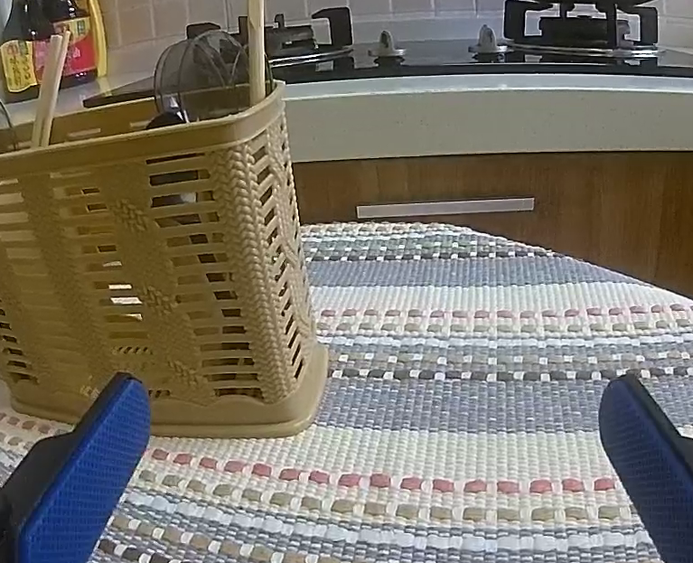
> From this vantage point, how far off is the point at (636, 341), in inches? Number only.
10.6
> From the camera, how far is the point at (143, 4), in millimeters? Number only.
921
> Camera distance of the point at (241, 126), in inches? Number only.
7.3
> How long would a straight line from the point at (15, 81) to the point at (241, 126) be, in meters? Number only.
0.792
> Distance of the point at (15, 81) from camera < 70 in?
yep
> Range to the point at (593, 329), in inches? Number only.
11.3
